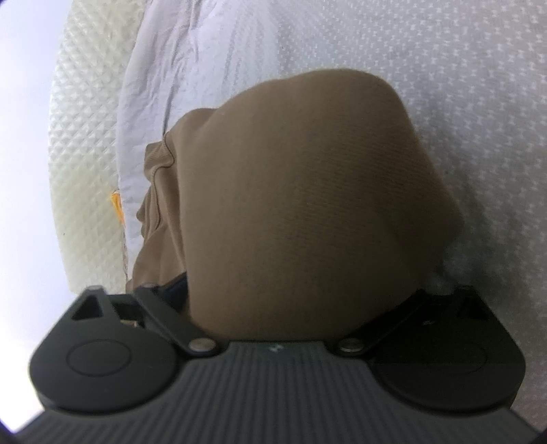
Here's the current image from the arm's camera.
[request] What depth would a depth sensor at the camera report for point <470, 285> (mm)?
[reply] 78
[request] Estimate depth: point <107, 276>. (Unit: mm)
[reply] 1033
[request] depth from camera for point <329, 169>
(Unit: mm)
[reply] 67
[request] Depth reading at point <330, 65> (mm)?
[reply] 138
